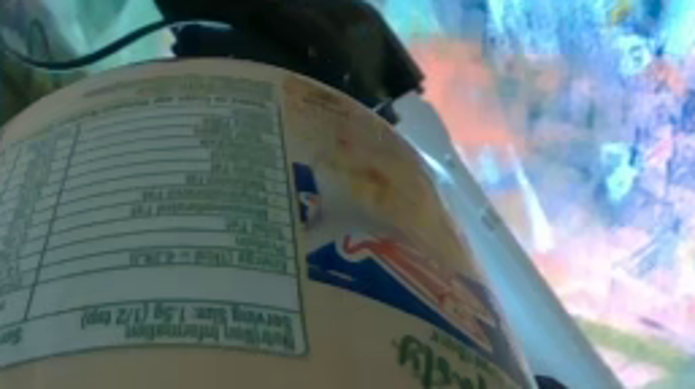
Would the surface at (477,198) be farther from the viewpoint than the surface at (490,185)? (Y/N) N
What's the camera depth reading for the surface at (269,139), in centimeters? 9.1
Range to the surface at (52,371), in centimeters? 6.7
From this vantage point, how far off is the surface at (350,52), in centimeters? 37.1
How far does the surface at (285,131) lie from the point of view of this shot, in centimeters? 9.3
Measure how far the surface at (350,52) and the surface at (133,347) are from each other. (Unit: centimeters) 31.2
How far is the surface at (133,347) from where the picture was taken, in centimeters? 6.8
